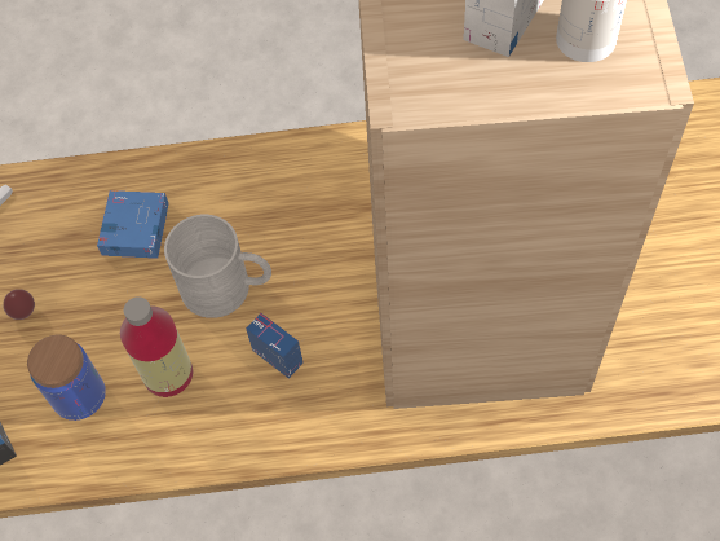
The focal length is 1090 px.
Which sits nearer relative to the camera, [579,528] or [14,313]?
[14,313]

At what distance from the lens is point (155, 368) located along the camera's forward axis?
1283 mm

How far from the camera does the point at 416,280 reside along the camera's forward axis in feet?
3.467

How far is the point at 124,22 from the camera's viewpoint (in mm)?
2737

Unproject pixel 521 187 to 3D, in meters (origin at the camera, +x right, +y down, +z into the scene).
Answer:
(0.136, -0.070, 0.926)

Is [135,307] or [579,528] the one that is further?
[579,528]

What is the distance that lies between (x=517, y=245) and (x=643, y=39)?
8.78 inches

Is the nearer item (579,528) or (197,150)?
(197,150)

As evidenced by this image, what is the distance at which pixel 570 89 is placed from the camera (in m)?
0.858

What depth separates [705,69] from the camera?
8.475 ft

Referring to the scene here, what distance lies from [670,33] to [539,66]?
4.33 inches

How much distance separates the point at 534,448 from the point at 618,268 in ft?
1.100

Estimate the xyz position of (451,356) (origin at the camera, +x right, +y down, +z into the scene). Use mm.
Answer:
(102, 96, 1215)

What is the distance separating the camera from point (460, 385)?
1.286 metres

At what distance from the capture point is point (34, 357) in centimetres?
126.7

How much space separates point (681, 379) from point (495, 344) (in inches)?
11.39

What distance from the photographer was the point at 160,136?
8.392ft
